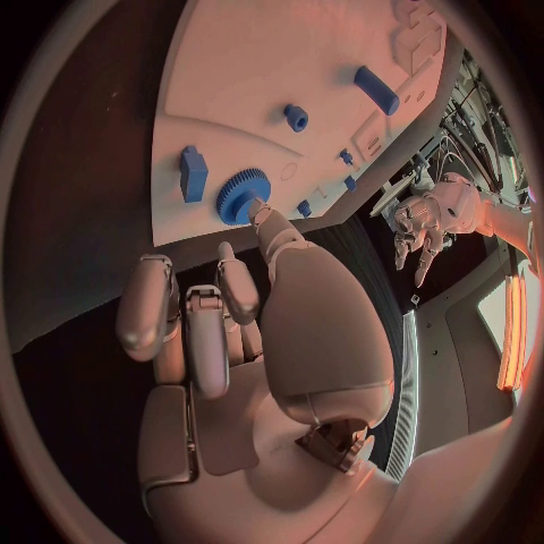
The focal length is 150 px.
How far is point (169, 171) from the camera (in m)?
0.087
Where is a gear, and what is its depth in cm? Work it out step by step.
Location: (244, 196)
Edge pixels: (222, 220), (262, 172)
Size in the image = sqrt((262 - 222)^2 + (220 - 172)^2) = 62 px
Physical size ≈ 5.4 cm
Distance = focal length * physical size / size in the image = 150 * 5.4 / 62 = 13.1 cm
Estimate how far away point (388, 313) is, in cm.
166.8
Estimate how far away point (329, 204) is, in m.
0.350
